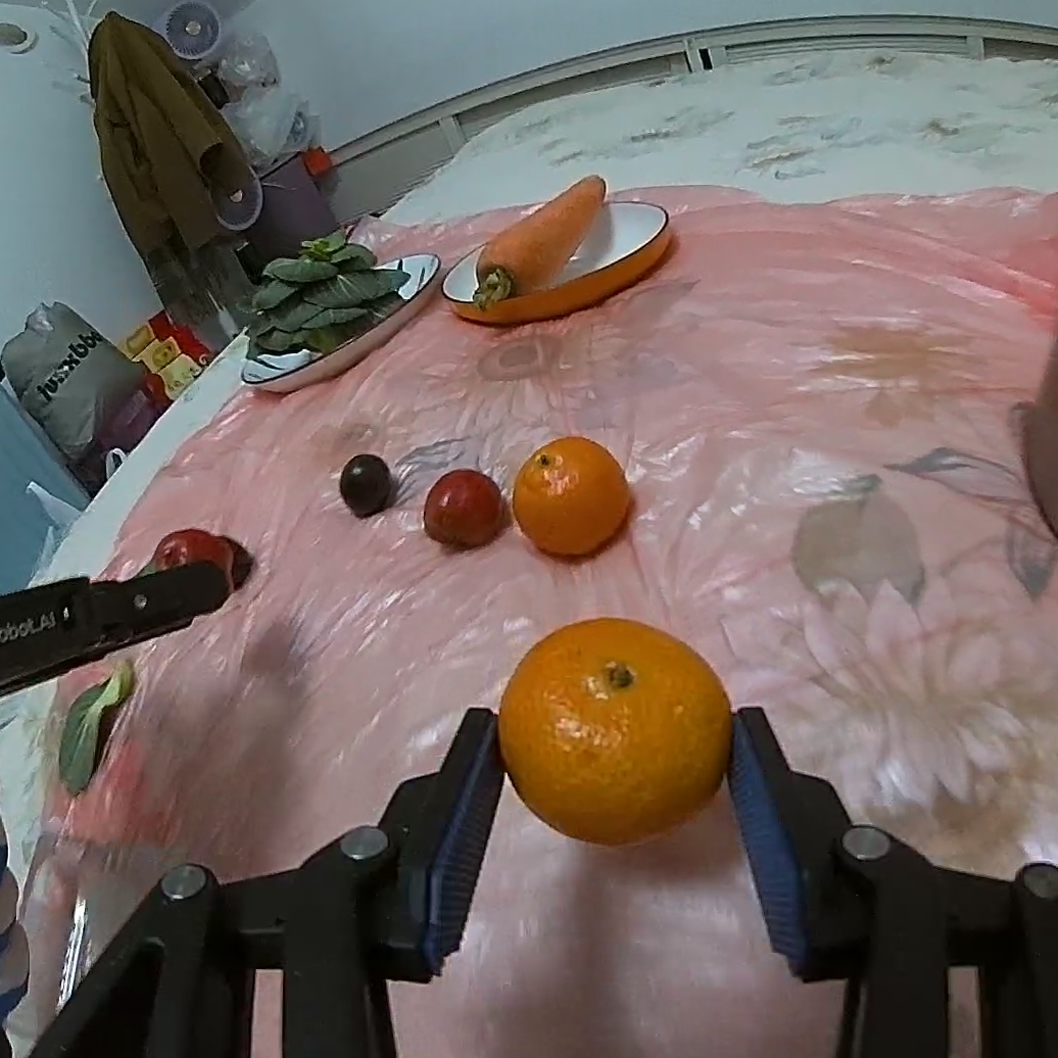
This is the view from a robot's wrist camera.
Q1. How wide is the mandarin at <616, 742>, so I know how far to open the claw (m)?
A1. 0.04 m.

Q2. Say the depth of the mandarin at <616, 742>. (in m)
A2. 0.10 m.

